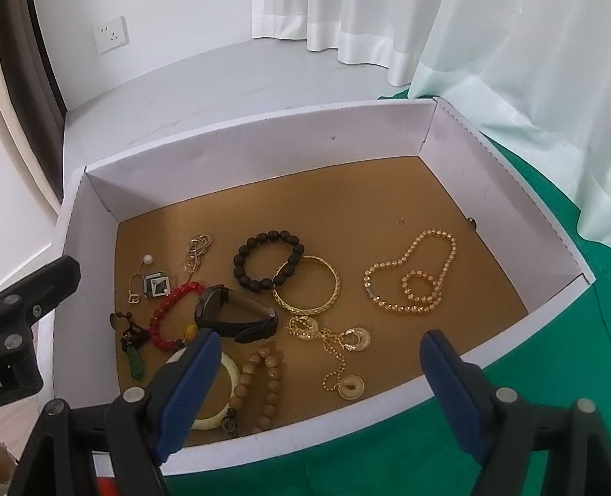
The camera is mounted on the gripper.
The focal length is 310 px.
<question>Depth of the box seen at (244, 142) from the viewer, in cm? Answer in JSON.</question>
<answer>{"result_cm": 31.8}</answer>
